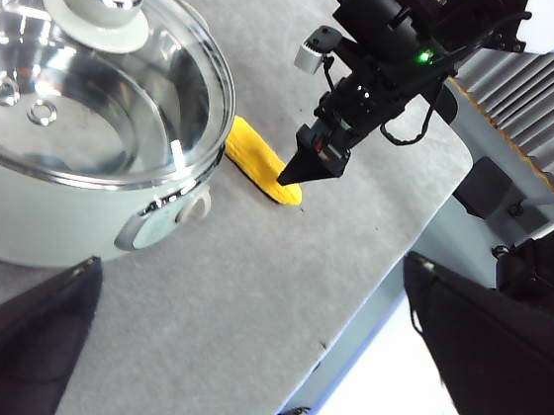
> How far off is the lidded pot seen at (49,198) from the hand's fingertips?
185 mm
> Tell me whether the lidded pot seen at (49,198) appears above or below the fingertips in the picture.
above
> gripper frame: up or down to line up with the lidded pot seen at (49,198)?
down
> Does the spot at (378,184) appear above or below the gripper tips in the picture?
above
